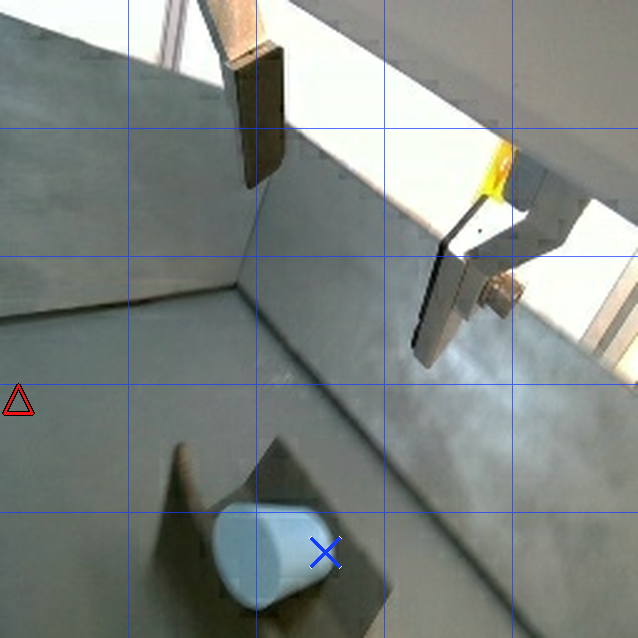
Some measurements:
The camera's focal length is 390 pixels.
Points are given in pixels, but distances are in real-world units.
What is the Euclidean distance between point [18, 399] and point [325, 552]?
0.243m
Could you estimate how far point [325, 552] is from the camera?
0.258m
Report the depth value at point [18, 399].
0.291m
